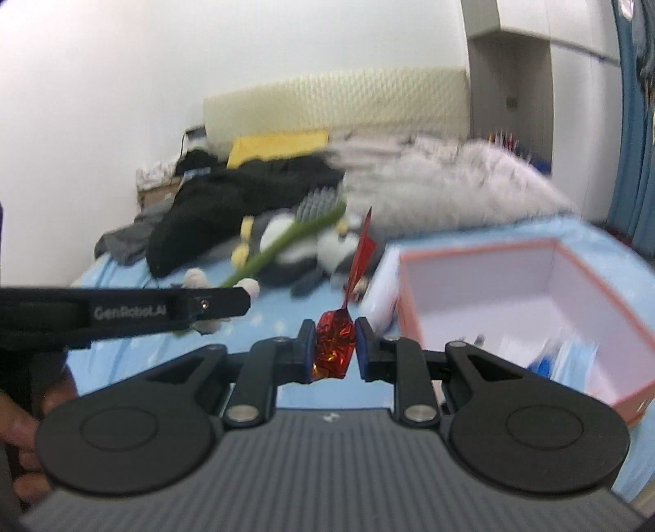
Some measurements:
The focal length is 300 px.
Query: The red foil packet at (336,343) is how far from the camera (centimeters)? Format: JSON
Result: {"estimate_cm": 13.5}
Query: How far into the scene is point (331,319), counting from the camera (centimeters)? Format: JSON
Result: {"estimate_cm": 14.1}
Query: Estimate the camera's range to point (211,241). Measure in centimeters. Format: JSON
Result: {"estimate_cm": 75.3}
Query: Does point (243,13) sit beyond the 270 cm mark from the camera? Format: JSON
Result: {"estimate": false}
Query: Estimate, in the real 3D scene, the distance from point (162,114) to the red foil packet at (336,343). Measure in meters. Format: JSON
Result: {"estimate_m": 2.490}
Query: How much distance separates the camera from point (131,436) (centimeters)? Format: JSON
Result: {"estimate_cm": 4.1}
